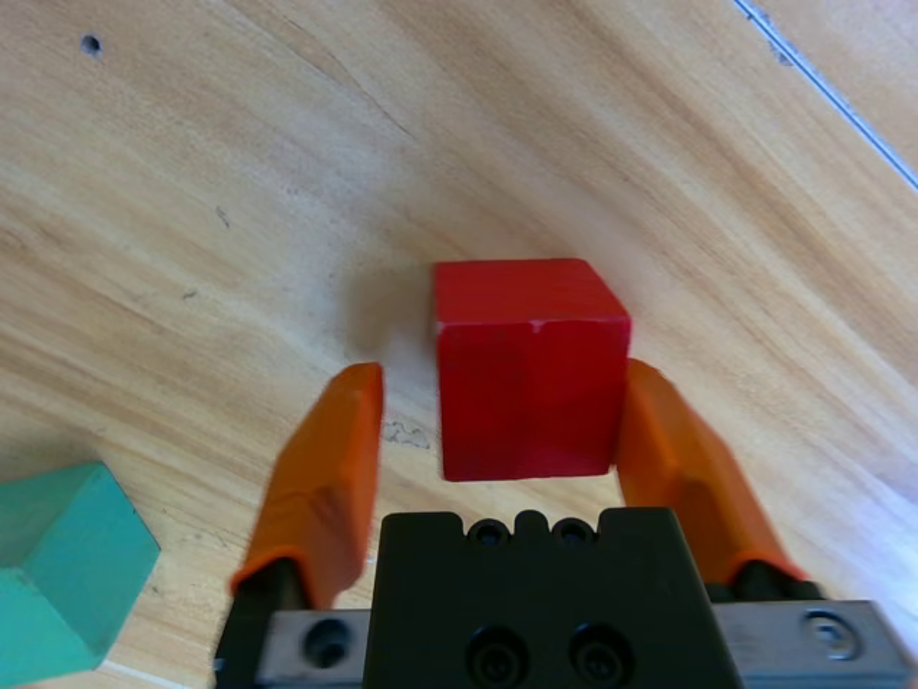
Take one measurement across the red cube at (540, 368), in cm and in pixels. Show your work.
Physical size: about 3.7 cm
Opposite edges: (439, 372), (625, 365)
Apparent size = sqrt((625 - 439)^2 + (372 - 365)^2) = 186 px
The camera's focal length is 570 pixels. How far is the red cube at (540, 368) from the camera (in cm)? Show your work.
Distance = focal length * physical size / apparent size = 570 * 3.7 / 186 = 11.3 cm
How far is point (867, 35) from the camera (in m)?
0.129
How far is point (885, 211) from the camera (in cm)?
14.9
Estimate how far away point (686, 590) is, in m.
0.068
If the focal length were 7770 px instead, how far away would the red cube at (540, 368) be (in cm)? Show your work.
Distance = focal length * physical size / apparent size = 7770 * 3.7 / 186 = 154.6 cm
